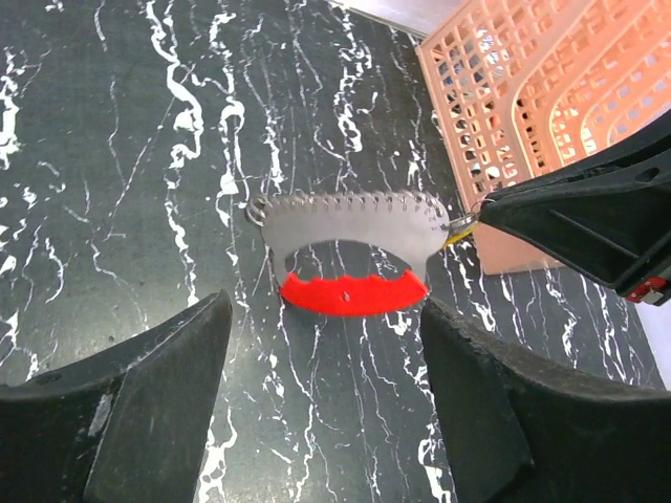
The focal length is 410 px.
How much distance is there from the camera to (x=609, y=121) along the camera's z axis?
59.2 centimetres

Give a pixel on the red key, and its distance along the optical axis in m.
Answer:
(355, 294), 0.295 m

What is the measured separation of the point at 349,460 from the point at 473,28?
0.482m

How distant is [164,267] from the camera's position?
0.933ft

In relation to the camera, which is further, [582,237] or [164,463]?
[582,237]

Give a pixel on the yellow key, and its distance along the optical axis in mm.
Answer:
[460, 230], 236 mm

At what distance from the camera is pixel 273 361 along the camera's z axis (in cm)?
30.6

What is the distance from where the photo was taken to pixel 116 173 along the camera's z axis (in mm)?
287

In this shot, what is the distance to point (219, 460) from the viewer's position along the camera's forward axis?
0.266 m

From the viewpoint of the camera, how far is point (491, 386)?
0.261 feet

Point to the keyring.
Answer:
(346,219)

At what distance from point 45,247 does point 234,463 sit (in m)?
0.182

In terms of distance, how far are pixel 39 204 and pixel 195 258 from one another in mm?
101

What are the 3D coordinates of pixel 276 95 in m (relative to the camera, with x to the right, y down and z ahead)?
(-0.049, -0.151, 0.390)

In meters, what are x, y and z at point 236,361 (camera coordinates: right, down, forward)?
(-0.065, 0.076, 0.292)

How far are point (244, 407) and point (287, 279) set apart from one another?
95 mm

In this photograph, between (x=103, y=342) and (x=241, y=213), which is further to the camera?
(x=241, y=213)

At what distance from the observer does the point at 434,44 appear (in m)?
0.528

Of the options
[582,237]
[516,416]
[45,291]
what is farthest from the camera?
[45,291]

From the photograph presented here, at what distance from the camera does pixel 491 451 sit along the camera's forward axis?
0.079 meters
